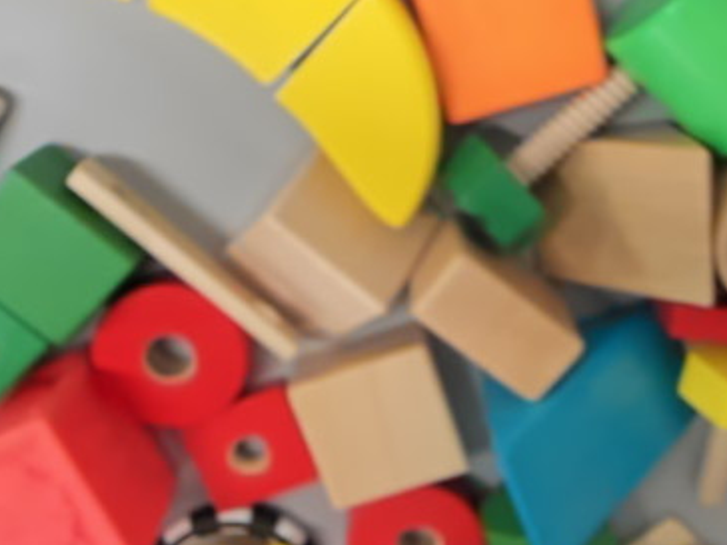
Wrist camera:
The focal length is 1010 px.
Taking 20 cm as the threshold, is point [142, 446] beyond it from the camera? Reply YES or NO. YES
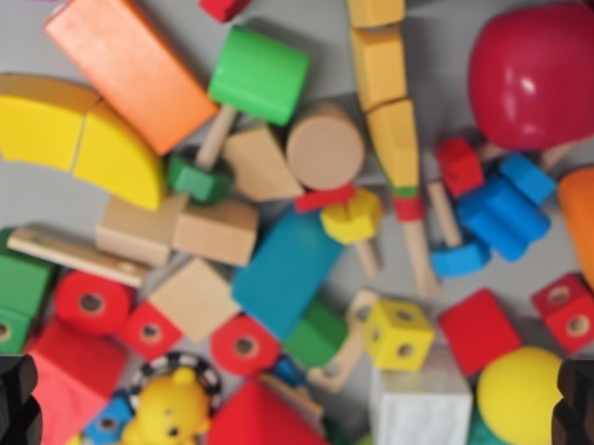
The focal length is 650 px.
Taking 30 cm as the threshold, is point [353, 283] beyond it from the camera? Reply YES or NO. YES
